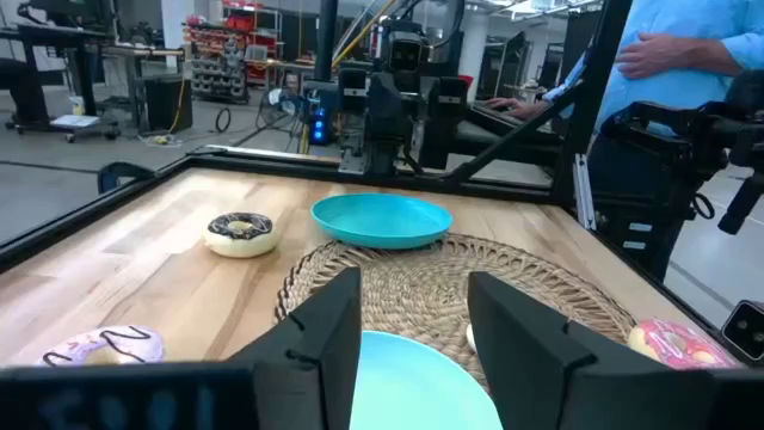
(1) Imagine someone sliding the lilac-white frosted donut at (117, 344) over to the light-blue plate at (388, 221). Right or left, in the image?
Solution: right
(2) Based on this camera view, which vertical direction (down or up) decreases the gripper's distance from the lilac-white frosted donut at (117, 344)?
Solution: down
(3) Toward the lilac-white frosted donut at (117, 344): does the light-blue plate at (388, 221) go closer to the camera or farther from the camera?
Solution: closer
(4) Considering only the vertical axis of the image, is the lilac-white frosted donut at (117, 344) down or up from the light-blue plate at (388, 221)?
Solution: down
